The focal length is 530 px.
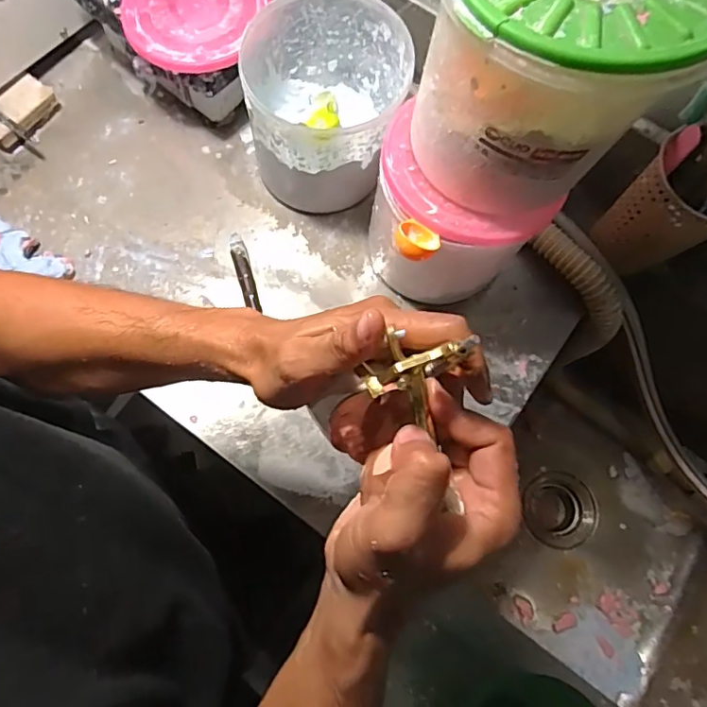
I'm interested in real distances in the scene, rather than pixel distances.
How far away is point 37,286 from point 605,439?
32.37 inches

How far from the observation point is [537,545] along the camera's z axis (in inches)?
32.94

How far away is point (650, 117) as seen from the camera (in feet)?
1.787

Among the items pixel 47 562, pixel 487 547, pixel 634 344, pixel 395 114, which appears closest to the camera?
pixel 487 547

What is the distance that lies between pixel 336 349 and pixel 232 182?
1.378ft

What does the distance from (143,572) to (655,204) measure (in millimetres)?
527

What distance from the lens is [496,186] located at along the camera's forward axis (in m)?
0.403

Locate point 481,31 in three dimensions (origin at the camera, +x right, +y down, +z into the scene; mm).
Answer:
(65, -170, 289)

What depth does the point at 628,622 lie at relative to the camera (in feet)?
2.663

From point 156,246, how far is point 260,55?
0.743 ft

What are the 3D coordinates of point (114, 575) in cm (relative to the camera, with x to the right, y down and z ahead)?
(-15.7, 14.5, 33.4)

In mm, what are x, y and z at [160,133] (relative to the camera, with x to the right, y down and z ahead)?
(-237, -266, 622)

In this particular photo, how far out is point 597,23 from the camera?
0.301 m

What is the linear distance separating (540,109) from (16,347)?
1.168ft

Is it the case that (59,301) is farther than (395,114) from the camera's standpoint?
No

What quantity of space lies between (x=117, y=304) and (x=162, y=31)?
0.357m

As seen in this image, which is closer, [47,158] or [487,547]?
[487,547]

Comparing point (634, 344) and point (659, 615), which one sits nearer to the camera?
point (634, 344)

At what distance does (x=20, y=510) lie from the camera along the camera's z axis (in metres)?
0.269

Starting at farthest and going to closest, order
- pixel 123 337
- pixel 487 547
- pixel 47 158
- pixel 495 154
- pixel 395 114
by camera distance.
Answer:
pixel 47 158
pixel 395 114
pixel 495 154
pixel 123 337
pixel 487 547

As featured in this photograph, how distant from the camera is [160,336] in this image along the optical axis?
1.051 ft

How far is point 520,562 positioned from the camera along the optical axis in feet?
2.700

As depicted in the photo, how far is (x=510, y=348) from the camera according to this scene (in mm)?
596
